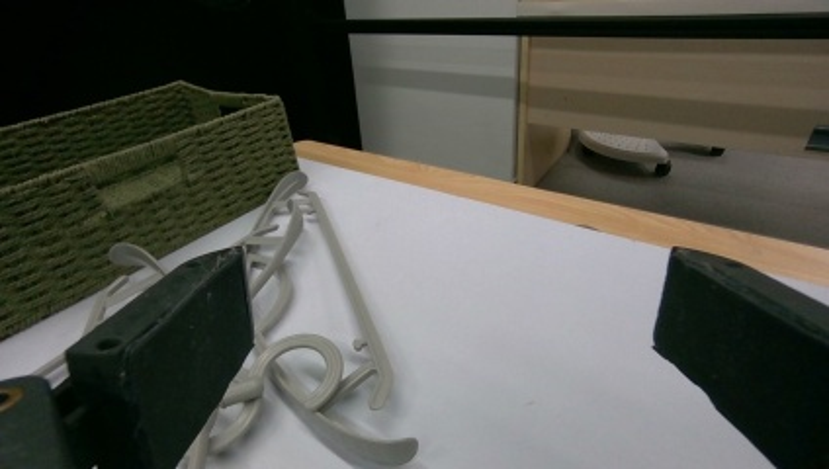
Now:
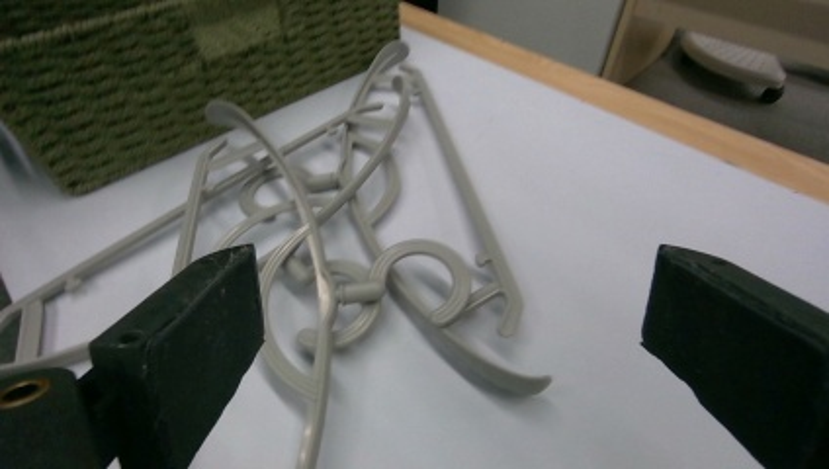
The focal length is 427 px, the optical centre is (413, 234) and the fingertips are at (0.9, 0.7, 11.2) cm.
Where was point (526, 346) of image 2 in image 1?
[405, 418]
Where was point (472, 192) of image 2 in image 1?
[354, 286]
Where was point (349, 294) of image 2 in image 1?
[231, 395]
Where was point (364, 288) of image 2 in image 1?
[243, 387]
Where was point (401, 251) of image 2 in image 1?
[279, 347]
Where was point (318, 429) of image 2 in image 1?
out of view
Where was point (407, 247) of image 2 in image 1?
[285, 343]
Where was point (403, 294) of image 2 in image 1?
[283, 386]
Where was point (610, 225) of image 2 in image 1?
[484, 296]
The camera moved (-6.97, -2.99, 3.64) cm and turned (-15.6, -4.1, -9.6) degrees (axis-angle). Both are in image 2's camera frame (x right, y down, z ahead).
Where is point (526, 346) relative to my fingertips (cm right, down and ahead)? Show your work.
In image 1: (405, 418)
Lens distortion: small
With the camera's turn undone = (405, 418) rotated by (15.6, 4.1, 9.6) degrees = (416, 291)
Shift in x = 416 - 526 = -110 px
Pixels from centre = 416 - 413 = 3 px
Depth = (focal length * move right - pixels from centre * move ahead) / shift = (427 * (-6.97) - 3 * 3.64) / (-110) = (-2976.19 - 10.92) / (-110) = -2987.11 / (-110) = 27.2 cm
Right of the camera = (x - centre x) * depth / focal length = (526 - 413) * 27.2 / 427 = 7.2 cm
Down from the camera = (y - centre y) * depth / focal length = (346 - 234) * 27.2 / 427 = 7.1 cm
From the fingertips = (right, down, depth) - fingertips = (7.2, 7.1, 27.2) - (0.9, 0.7, 11.2) = (6.3, 6.4, 16.0) cm
Is that point where the fingertips would close? no
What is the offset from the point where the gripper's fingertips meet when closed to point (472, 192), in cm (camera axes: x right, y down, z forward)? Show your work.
In image 1: (354, 286)
Lens distortion: small
With the camera's turn undone = (354, 286) rotated by (15.6, 4.1, 9.6) degrees = (387, 161)
Shift in x = 387 - 472 = -85 px
Pixels from centre = 387 - 413 = -26 px
Depth = (focal length * move right - pixels from centre * move ahead) / shift = (427 * (-6.97) - (-26) * 3.64) / (-85) = (-2976.19 - (-94.64)) / (-85) = -2881.55 / (-85) = 33.9 cm
Right of the camera = (x - centre x) * depth / focal length = (472 - 413) * 33.9 / 427 = 4.7 cm
Down from the camera = (y - centre y) * depth / focal length = (192 - 234) * 33.9 / 427 = -3.3 cm
From the fingertips = (right, down, depth) - fingertips = (4.7, -3.3, 33.9) - (0.9, 0.7, 11.2) = (3.8, -4.0, 22.7) cm
Is that point where the fingertips would close? no
